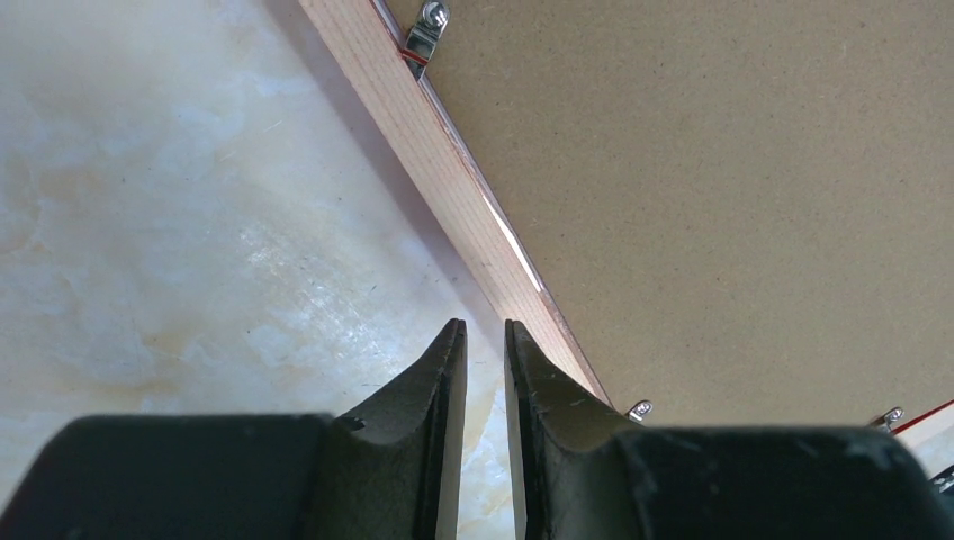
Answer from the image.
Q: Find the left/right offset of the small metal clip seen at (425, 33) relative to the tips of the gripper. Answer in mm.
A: 17 mm to the left
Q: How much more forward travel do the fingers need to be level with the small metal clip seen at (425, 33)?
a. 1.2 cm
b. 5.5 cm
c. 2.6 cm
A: b
